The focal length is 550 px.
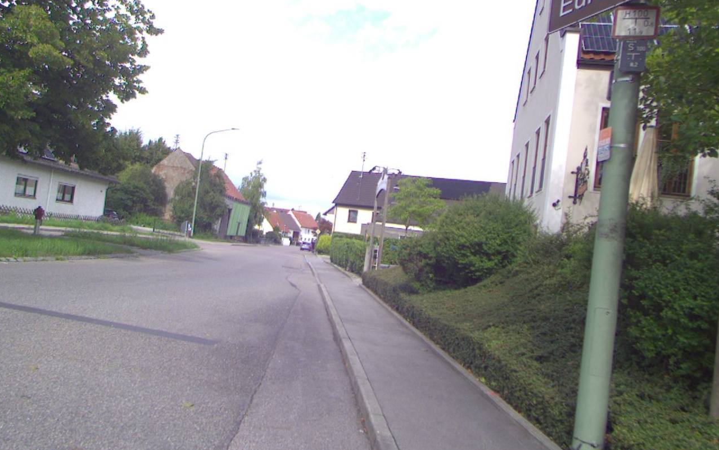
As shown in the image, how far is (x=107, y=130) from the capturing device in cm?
1690

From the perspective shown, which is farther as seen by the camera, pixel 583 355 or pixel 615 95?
pixel 583 355

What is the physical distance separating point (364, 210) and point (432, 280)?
148 feet

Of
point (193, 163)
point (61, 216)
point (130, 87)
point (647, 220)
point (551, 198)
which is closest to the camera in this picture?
point (647, 220)

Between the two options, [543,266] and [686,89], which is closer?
[686,89]

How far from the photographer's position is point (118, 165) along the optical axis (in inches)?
678

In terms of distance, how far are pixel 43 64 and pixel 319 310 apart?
7.81 metres

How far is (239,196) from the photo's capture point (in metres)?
72.0

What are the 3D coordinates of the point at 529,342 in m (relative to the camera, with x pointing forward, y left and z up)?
(5.32, -1.53, -1.03)

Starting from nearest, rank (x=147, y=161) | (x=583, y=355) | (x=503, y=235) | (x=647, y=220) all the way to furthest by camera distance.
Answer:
(x=647, y=220)
(x=583, y=355)
(x=503, y=235)
(x=147, y=161)

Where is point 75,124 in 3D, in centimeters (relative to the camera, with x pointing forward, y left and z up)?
(1467, 792, 271)

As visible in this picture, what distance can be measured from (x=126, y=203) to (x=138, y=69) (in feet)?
129

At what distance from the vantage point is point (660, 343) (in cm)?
399

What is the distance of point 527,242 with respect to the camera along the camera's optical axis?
8190 millimetres

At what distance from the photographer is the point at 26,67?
1146cm

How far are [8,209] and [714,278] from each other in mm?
36430

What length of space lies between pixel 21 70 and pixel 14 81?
4.21 feet

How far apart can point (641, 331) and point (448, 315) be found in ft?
11.6

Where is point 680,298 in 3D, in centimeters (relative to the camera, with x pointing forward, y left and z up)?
(373, -199, -44)

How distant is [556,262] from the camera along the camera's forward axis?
7258 millimetres

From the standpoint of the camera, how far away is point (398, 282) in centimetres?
1118

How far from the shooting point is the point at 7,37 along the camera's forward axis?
34.2 feet
